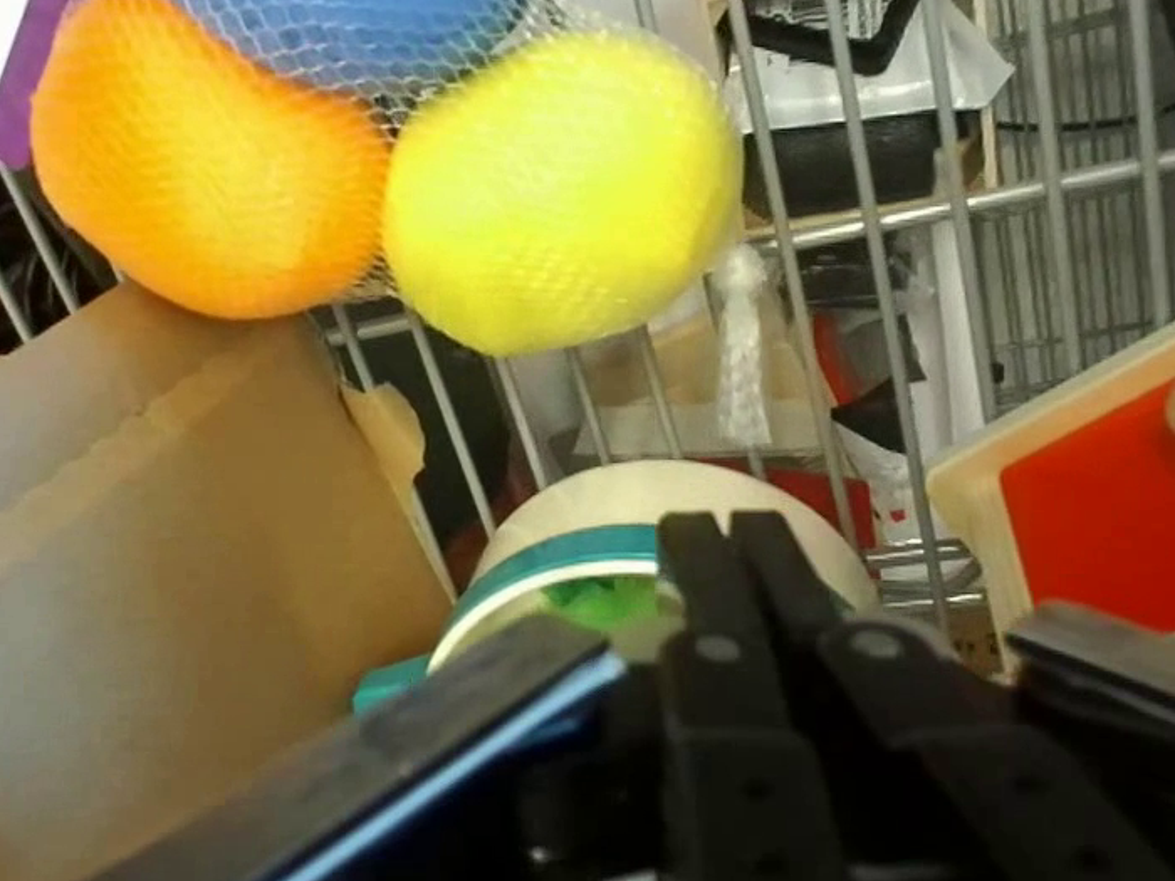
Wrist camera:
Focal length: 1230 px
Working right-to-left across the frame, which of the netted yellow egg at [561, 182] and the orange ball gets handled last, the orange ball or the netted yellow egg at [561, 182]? the orange ball
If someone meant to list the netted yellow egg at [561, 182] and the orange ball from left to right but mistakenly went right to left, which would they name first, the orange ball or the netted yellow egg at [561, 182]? the netted yellow egg
